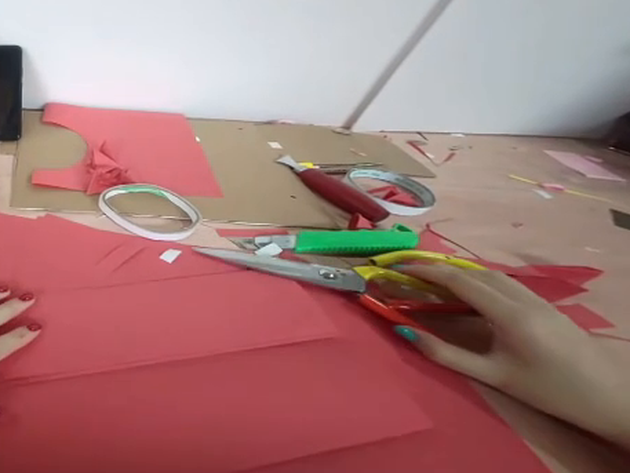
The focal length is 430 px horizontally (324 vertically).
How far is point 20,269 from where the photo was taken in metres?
0.32

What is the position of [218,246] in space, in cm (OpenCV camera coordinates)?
(-7.0, 2.0, 43.0)

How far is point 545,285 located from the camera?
1.803ft

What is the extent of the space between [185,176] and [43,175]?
159mm

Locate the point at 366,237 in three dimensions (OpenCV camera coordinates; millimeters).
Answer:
(44, 0, 509)

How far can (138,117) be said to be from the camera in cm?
55.0

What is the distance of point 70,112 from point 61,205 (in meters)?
0.22

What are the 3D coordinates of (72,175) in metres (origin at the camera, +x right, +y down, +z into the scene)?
(-0.210, -0.062, 0.410)

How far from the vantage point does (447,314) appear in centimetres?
46.2

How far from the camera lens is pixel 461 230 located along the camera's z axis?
603mm

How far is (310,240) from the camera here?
480 millimetres

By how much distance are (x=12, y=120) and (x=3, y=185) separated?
126 mm

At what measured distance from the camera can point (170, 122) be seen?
0.57 m

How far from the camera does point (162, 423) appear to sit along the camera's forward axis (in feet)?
0.95

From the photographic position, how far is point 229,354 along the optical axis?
1.141ft

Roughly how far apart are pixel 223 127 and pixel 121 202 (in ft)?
0.85

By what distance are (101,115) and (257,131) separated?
8.42 inches

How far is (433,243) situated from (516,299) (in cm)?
15.2
